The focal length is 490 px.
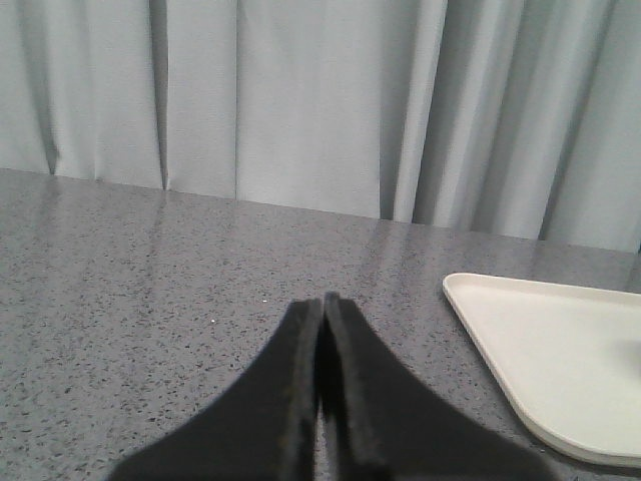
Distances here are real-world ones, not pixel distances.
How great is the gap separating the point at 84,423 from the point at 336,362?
189 millimetres

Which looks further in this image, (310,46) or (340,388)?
(310,46)

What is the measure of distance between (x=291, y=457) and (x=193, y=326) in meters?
0.279

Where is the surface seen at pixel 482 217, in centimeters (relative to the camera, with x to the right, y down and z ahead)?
(22.5, 0.0, 68.8)

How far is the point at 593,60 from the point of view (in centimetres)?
63.1

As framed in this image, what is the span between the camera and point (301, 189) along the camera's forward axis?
637mm

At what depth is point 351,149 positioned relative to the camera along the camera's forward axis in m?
0.617

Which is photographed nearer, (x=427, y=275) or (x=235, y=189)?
(x=427, y=275)

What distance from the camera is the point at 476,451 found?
0.061 metres

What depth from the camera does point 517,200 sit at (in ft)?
2.142

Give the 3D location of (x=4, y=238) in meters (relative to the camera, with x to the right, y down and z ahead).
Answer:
(-0.267, 0.017, 0.417)

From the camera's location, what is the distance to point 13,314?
31.1 centimetres

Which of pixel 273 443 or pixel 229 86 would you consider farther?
pixel 229 86

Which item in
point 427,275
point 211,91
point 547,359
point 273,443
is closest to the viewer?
point 273,443

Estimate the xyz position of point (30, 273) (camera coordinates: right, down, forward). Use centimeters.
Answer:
(-21.5, 4.1, 36.7)

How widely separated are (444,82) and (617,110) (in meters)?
0.223

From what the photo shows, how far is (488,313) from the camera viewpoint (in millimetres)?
404

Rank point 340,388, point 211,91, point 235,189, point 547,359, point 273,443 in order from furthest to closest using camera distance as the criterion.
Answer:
point 235,189 > point 211,91 > point 547,359 > point 340,388 > point 273,443

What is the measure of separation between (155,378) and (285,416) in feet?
0.740

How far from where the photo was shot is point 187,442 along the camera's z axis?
2.46 inches

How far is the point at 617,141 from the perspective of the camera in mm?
636

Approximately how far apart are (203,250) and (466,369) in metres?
0.254

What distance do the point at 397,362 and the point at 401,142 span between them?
0.568 metres
